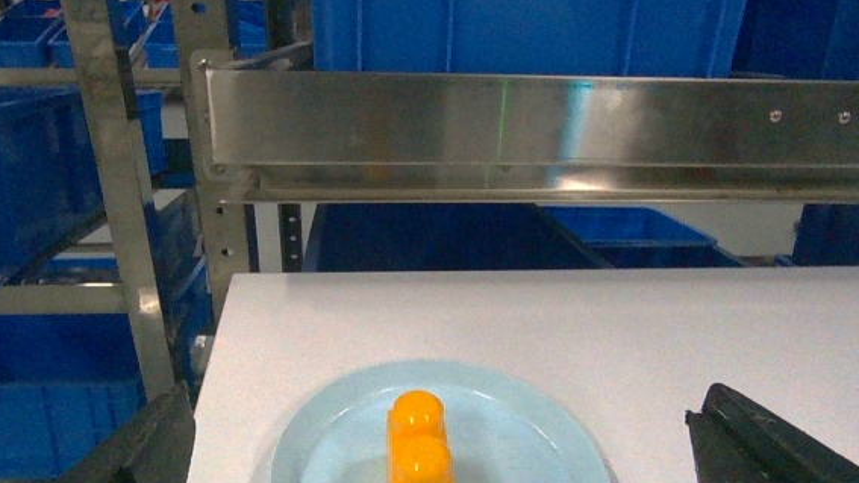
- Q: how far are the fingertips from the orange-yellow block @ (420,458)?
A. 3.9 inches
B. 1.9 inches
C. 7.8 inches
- C
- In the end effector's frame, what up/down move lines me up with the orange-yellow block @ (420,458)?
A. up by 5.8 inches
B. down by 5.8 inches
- B
